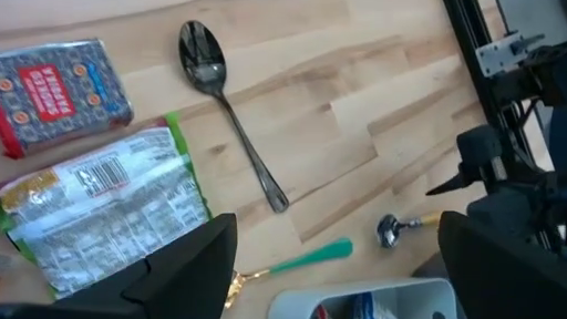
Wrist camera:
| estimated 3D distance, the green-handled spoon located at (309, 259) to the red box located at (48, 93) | 27.5 cm. |
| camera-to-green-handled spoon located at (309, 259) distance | 38.4 cm. |
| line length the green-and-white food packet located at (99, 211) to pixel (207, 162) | 11.1 cm. |
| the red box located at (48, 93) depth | 25.4 cm. |
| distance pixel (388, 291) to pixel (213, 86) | 31.1 cm. |
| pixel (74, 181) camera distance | 25.7 cm. |
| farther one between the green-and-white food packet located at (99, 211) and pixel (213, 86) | Pixel (213, 86). |
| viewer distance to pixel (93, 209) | 25.7 cm. |
